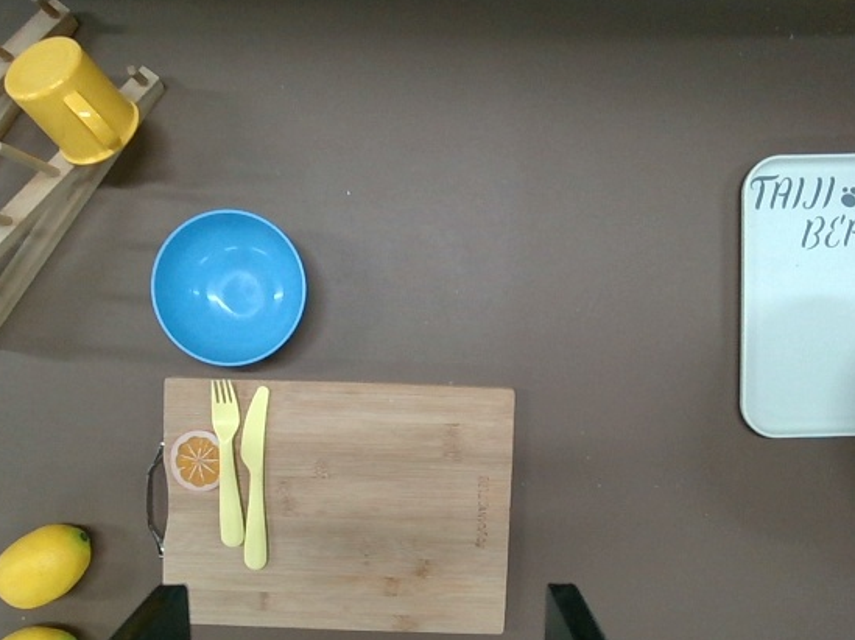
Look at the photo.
jaw tips to the pale yellow plastic knife @ [254, 424] forward along the approach axis - 40.2 cm
fingertips → the orange @ [195, 449] - 44.7 cm
lateral move to align with the pale yellow plastic knife @ [254, 424] - 13.3 cm left
